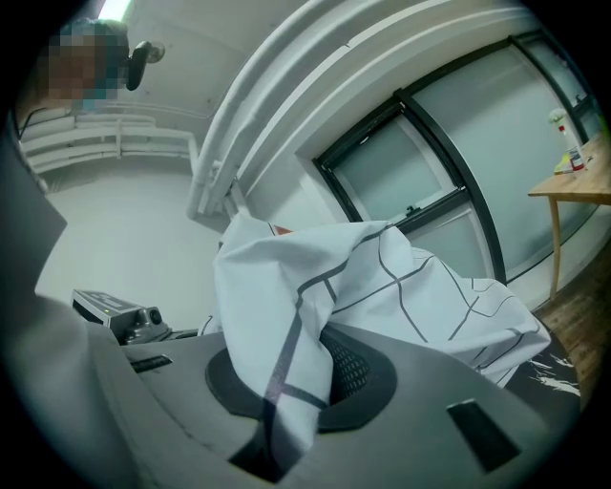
For this image, determine the depth of the surface at [189, 264].
[A] 30.9 in
[B] 43.6 in
B
Work out how far the surface at [429, 182] is from the camera's viewpoint.
[A] 31.9 in
[B] 68.9 in
A
Is the surface at [193, 216] at a shallower depth than the surface at [417, 160]?
[A] Yes
[B] No
B
Quick one: depth of the surface at [312, 201]?
[A] 39.5 in
[B] 19.1 in
A
Find the depth of the surface at [183, 326].
[A] 3.3 in
[B] 7.3 in
[C] 34.1 in
[D] 15.7 in
C
Tell me the distance between the camera and the surface at [344, 198].
[A] 88.1 in
[B] 44.8 in
B
